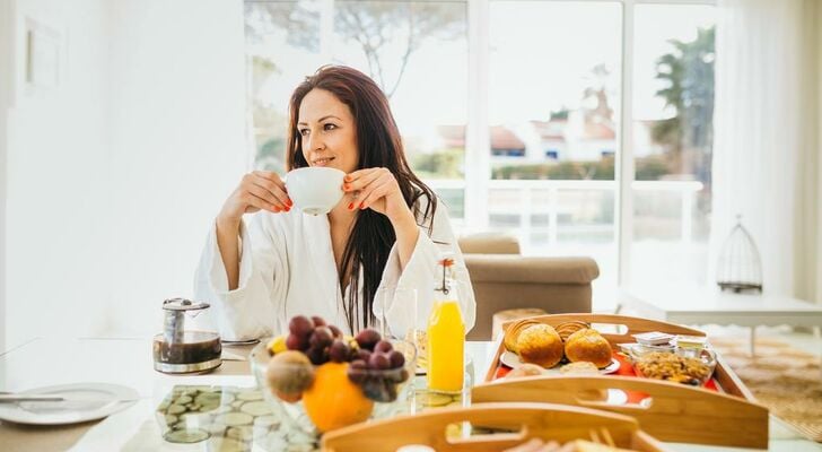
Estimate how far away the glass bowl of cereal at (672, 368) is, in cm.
98.2
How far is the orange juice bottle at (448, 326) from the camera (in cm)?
98.1
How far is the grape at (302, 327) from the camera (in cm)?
76.0
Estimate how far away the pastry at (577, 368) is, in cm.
99.5
